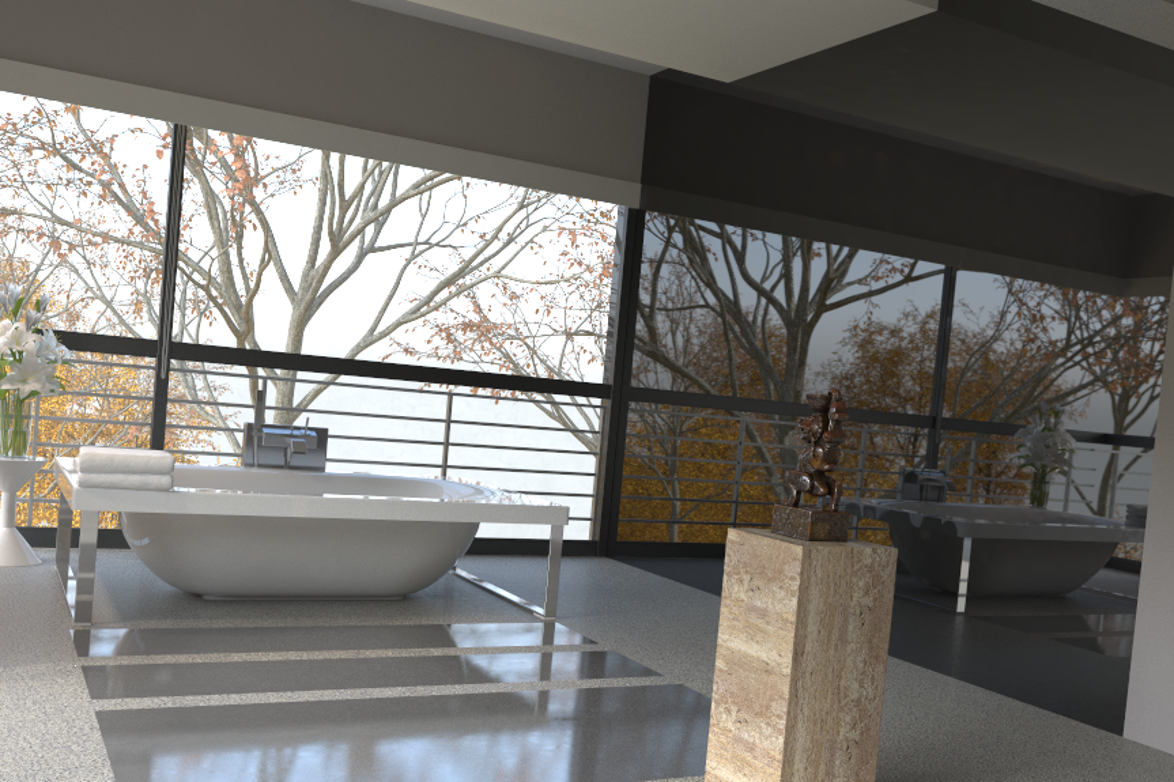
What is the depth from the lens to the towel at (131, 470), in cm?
452.6
